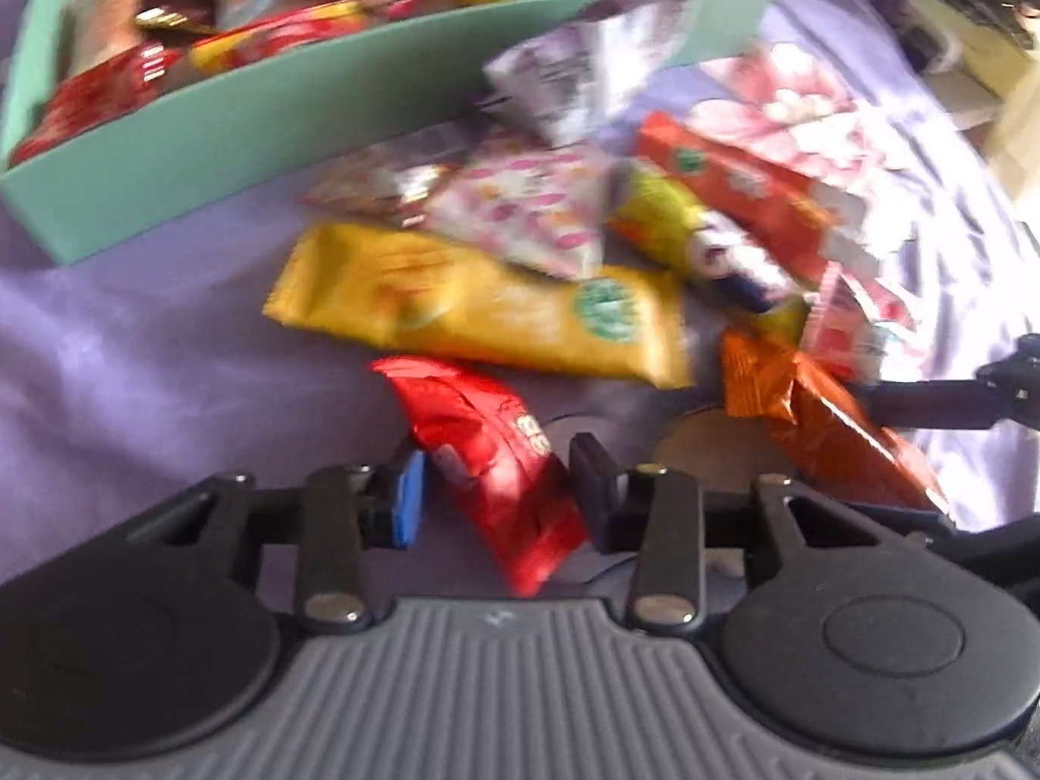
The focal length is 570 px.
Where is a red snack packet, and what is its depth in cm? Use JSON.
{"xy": [505, 476], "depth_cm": 13.7}
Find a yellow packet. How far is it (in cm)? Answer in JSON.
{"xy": [404, 291], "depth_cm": 17.8}
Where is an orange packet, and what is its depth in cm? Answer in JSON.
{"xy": [852, 459], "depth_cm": 15.8}
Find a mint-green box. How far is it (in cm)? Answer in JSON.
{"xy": [235, 130], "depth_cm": 18.2}
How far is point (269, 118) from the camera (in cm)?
18.7
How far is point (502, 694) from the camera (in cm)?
4.8
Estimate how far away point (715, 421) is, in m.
0.186
